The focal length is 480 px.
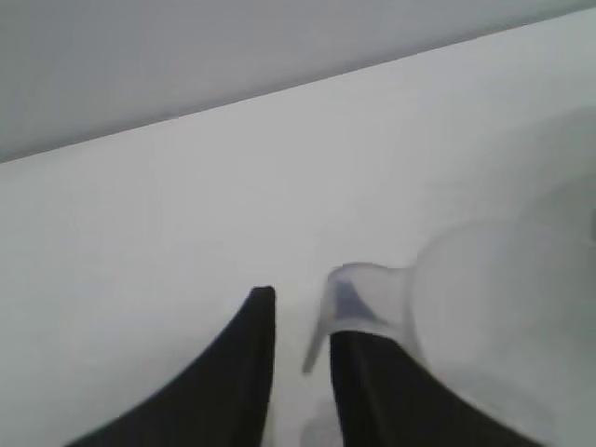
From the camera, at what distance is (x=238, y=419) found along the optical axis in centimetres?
6.6

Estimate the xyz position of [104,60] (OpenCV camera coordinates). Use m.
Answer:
(-0.159, -0.120, 0.387)

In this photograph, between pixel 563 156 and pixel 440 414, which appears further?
pixel 563 156

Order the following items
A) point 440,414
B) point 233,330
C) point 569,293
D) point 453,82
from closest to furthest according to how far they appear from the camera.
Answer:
point 440,414
point 233,330
point 569,293
point 453,82

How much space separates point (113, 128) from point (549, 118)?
1.159ft

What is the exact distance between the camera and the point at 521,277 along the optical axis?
0.849 ft

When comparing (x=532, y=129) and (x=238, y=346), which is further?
(x=532, y=129)

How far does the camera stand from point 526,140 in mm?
333

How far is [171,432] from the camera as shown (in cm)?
6.2

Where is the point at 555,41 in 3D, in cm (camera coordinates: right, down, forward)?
(22.1, -14.9, 42.6)

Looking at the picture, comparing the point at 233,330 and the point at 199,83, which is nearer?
the point at 233,330

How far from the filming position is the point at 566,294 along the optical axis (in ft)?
0.817

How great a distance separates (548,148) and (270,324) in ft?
0.952

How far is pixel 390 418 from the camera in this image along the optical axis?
0.219 ft

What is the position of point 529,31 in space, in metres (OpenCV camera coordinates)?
(0.209, -0.167, 0.450)

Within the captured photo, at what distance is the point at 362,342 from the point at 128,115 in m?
0.385

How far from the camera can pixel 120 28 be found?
0.378 metres

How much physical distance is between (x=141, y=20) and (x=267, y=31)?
104mm

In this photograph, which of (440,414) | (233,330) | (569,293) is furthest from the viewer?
(569,293)

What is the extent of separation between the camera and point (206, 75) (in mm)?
426

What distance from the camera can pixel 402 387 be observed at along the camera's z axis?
0.251 ft

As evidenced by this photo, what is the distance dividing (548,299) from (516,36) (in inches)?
11.50

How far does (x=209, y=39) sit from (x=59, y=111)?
136 mm
